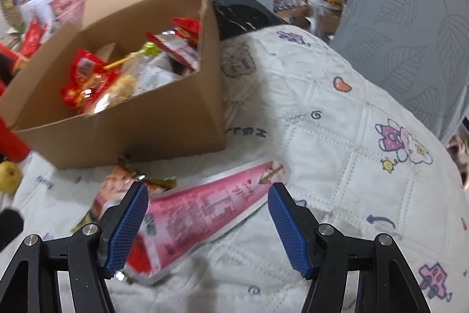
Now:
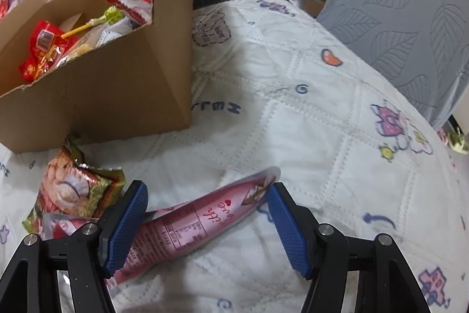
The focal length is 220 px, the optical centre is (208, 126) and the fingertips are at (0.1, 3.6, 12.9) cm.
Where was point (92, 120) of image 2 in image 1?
[142, 144]
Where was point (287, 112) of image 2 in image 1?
[304, 135]
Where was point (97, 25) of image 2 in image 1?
[136, 57]
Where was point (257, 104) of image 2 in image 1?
[279, 129]
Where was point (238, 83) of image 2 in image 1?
[263, 111]
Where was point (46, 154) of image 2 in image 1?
[92, 171]
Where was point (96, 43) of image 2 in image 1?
[140, 76]
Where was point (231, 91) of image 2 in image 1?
[258, 118]
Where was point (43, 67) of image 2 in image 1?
[86, 93]
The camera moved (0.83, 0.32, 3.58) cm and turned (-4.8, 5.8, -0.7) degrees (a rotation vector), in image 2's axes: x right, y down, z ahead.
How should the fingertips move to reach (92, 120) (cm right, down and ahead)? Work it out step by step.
Same point in image 1: (142, 144)
Lens distortion: too large to triangulate
Depth: about 13.9 cm
Right of the camera: about -8.1 cm
Down from the camera: about -0.4 cm
From the fingertips = (right, down, depth) - fingertips = (-8.1, -0.4, 13.9) - (0.1, 3.6, 12.9) = (-8.2, -4.0, 1.0) cm
Would the fingertips close on that exact spot? no
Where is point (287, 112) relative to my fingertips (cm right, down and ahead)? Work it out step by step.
Same point in image 1: (304, 135)
Lens distortion: small
With the camera's turn undone = (304, 135) rotated by (4.8, -5.8, 0.7) degrees = (279, 118)
Shift in x = 279 - 287 = -8 px, too small to triangulate
Depth: about 15.0 cm
Right of the camera: about 5.7 cm
Down from the camera: about -1.0 cm
From the fingertips = (right, down, depth) - fingertips = (5.7, -1.0, 15.0) - (0.1, 3.6, 12.9) = (5.6, -4.6, 2.1) cm
Would the fingertips close on that exact spot? no
